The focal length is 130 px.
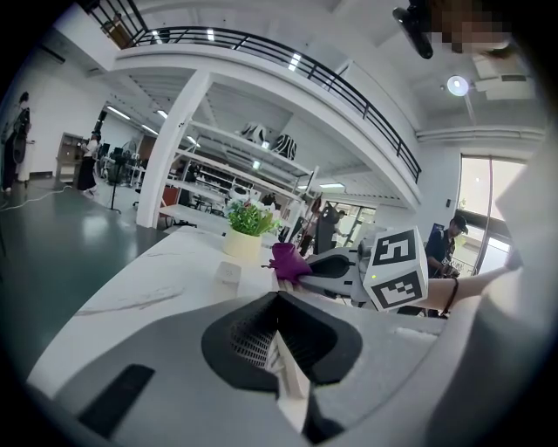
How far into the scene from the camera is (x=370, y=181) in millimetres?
2920

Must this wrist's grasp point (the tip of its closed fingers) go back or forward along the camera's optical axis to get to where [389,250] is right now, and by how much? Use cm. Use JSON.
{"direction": "forward", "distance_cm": 2.0}

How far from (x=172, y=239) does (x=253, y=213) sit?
0.25 metres

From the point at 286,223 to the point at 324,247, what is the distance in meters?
0.94

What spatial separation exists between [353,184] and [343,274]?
4.30m

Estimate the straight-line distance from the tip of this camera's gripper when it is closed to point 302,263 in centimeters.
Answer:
12.4

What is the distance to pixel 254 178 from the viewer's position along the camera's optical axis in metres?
1.65

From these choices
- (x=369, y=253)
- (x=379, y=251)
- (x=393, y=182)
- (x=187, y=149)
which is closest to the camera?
(x=379, y=251)

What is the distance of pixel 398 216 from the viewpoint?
9.494 ft

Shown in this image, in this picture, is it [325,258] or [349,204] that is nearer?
[325,258]

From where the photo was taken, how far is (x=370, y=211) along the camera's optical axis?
3712 mm

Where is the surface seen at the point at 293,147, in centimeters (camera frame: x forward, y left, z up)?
(173.5, -23.3, 110.1)

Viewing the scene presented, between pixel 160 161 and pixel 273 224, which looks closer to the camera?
pixel 273 224

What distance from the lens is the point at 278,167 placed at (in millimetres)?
2153

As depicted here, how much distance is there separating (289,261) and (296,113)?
7.224ft

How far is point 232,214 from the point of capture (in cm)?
38.7

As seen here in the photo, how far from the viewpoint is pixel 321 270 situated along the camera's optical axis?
0.787ft

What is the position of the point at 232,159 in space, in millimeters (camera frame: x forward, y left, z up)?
(4858, 1807, 2629)

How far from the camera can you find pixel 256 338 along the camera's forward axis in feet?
0.23

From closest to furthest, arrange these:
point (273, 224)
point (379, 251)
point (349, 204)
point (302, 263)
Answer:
point (379, 251)
point (302, 263)
point (273, 224)
point (349, 204)

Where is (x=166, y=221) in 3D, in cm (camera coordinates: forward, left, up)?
(205.2, 206.6, 5.8)

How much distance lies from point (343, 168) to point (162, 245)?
373.2 cm

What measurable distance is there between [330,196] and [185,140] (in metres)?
6.12

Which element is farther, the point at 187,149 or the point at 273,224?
the point at 187,149

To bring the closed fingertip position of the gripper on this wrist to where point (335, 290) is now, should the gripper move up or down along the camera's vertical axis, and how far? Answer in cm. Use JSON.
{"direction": "down", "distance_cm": 4.4}

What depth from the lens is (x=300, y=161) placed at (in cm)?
375.6

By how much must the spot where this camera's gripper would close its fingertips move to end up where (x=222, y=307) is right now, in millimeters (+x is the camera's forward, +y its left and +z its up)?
(-38, 42, 1)
